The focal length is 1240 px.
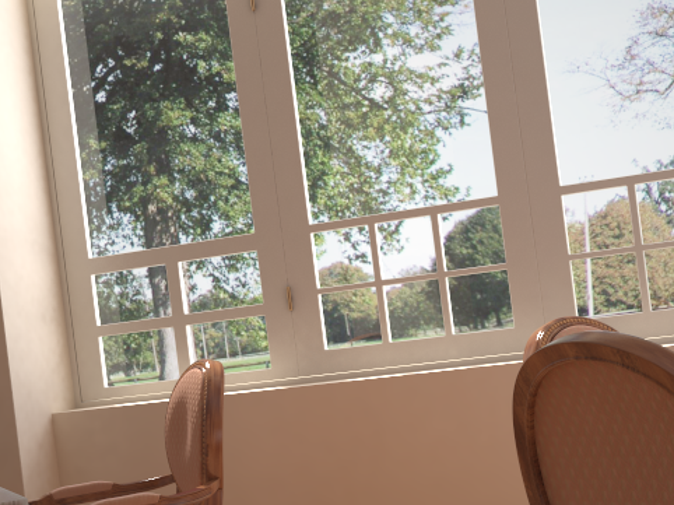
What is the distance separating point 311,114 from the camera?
4079 mm

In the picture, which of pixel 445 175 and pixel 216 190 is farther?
pixel 216 190

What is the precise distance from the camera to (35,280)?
4.27 m

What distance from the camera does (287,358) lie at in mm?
4091

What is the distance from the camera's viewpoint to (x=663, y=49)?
3.68m

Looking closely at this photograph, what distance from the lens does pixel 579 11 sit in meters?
3.77

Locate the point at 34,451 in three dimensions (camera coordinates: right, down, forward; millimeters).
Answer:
(-995, 655, 4116)

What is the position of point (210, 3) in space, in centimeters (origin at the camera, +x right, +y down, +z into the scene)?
(-42, -83, 421)

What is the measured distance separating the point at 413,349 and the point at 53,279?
51.8 inches

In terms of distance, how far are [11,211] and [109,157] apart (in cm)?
39

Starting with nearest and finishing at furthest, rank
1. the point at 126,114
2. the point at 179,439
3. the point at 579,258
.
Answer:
the point at 179,439, the point at 579,258, the point at 126,114

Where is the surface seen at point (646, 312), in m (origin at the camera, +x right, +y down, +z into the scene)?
(0.93, 0.18, 3.68)

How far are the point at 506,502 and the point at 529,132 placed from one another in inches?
44.6

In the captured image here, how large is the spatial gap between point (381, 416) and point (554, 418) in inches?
84.7

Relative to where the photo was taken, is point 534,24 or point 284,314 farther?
point 284,314

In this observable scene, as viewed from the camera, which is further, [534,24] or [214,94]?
[214,94]

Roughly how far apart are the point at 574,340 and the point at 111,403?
2993 millimetres

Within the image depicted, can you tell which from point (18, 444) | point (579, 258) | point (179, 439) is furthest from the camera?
point (18, 444)

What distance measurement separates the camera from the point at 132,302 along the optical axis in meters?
4.31

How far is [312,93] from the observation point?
4.08m

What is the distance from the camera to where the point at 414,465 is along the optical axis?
3.77 metres

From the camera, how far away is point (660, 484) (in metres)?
1.57

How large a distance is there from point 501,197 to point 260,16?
3.34ft
